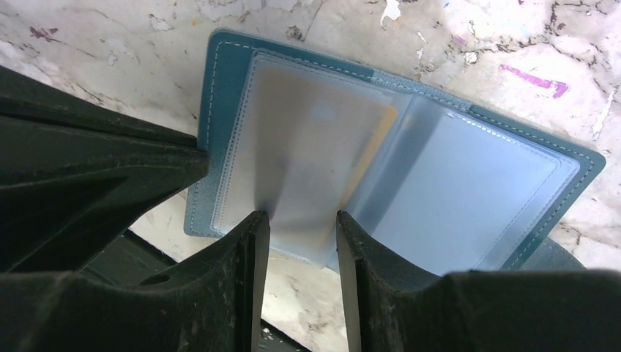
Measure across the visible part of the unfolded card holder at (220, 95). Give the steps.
True size ≈ 15.7 cm
Edge pixels: (198, 129), (558, 220)
Apparent size = √((558 - 198)² + (220 - 129)²) = 371 px
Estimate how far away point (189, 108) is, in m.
0.147
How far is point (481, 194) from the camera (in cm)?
13.8
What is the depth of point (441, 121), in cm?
12.8
